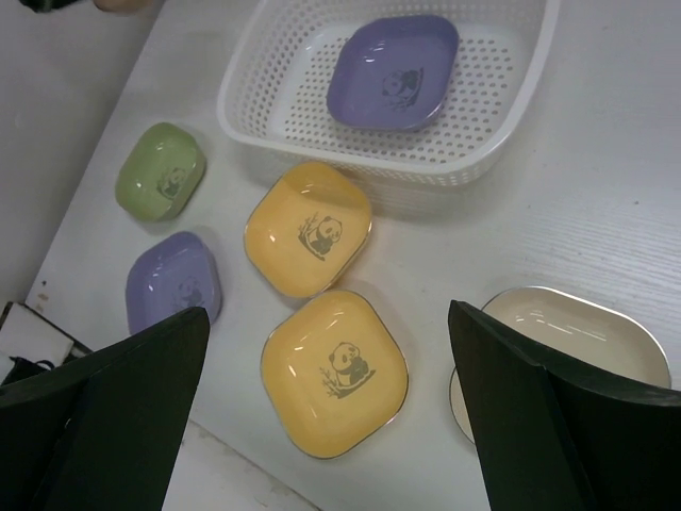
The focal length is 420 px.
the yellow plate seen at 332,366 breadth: 14 cm.
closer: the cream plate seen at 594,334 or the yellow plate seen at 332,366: The cream plate.
